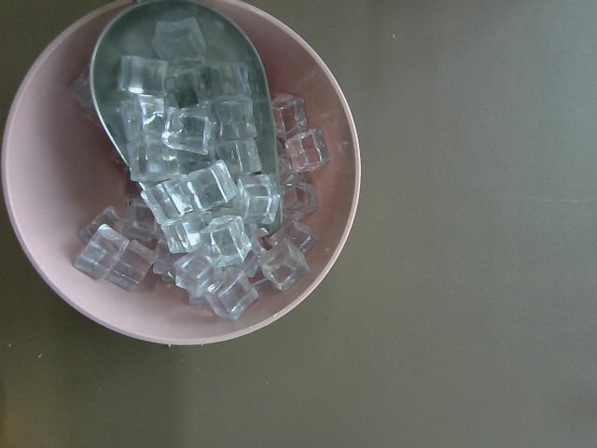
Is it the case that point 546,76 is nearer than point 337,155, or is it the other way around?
point 337,155

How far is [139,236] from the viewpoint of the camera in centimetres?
28.2

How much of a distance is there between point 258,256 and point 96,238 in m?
0.102

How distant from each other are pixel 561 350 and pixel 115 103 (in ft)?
1.309

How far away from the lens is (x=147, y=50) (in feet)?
0.808

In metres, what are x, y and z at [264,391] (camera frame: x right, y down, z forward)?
(-0.029, 0.138, 0.352)

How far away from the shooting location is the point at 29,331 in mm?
332

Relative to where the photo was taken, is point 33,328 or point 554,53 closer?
point 33,328

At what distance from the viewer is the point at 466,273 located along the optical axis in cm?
36.3

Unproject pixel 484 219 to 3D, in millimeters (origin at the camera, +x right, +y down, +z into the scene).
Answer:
(155, -2, 362)

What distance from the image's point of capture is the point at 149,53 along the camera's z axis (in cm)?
24.8

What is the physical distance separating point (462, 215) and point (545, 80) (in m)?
0.133

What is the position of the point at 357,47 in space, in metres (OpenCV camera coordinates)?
(0.047, -0.141, 0.346)

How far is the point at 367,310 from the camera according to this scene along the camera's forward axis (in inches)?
14.05

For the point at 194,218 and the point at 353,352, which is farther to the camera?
the point at 353,352

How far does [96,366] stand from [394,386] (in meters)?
0.241

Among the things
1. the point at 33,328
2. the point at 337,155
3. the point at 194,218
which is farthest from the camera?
the point at 33,328

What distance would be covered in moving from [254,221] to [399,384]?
0.203 meters

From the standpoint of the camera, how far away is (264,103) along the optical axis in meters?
0.251

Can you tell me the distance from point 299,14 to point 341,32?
0.036m

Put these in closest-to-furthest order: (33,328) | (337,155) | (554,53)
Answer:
(337,155), (33,328), (554,53)

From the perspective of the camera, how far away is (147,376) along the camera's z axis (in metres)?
0.342

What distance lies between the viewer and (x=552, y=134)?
36.4 centimetres
